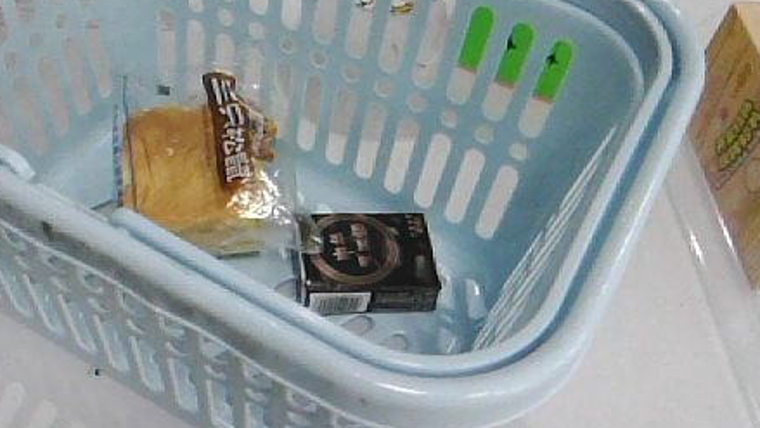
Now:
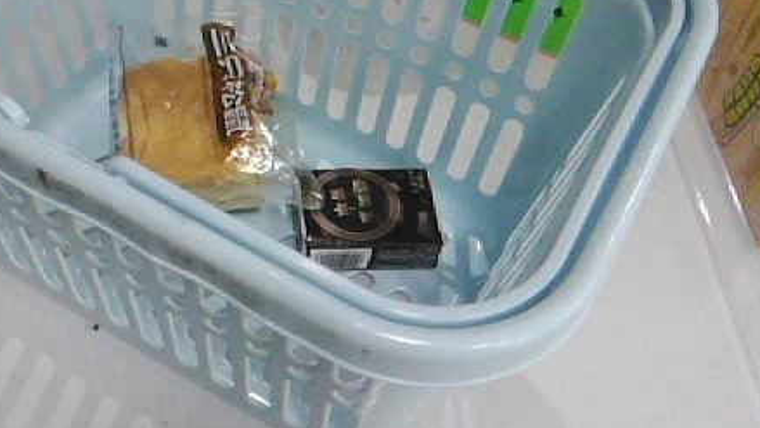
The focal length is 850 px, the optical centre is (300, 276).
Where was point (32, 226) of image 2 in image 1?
[35, 273]
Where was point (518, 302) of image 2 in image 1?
[514, 350]
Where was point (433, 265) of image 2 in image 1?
[432, 308]
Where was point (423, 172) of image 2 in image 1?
[420, 216]
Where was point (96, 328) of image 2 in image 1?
[97, 372]
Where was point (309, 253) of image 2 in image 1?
[308, 298]
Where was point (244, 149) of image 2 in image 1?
[245, 195]
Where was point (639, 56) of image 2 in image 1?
[630, 105]
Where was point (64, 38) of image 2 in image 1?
[68, 87]
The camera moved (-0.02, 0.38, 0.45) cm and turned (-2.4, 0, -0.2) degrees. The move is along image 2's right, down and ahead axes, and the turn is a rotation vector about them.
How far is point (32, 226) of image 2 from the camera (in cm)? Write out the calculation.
Same point in image 1: (35, 273)
Lens distortion: small
With the camera's turn undone = (35, 273) rotated by (2.4, 0, 0.2) degrees = (35, 236)
Shift in y = 236 - 226 = 10 px
Pixels from centre = 236 - 276 = -40 px
Depth = (focal length · move down - pixels from centre · move ahead) / shift = (850 · 0.38 - (-40) · 0.45) / 10 = (323 - (-18)) / 10 = 341 / 10 = 34.1 cm
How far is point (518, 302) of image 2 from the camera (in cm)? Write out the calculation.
Same point in image 1: (514, 350)
Lens distortion: small
With the camera's turn undone = (514, 350) rotated by (2.4, 0, 0.2) degrees = (513, 315)
Shift in y = 315 - 302 = 13 px
Pixels from centre = 315 - 276 = 39 px
Depth = (focal length · move down - pixels from centre · move ahead) / shift = (850 · 0.38 - 39 · 0.45) / 13 = (323 - 17.55) / 13 = 305.45 / 13 = 23.5 cm
